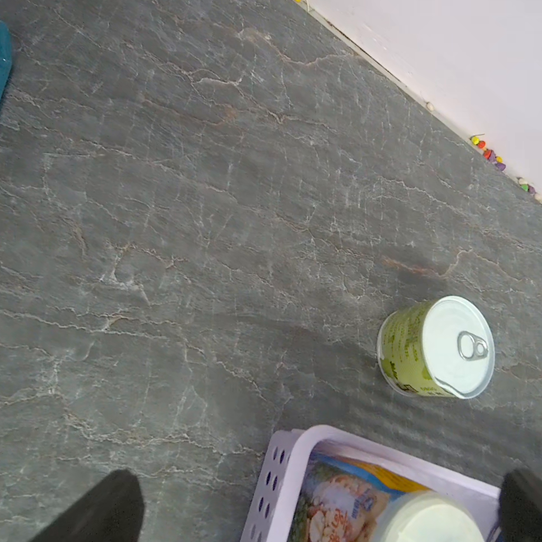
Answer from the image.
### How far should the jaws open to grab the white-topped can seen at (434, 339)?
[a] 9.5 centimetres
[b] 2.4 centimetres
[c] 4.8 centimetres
[a] 9.5 centimetres

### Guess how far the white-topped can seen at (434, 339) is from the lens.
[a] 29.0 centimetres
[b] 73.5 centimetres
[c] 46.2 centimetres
[a] 29.0 centimetres

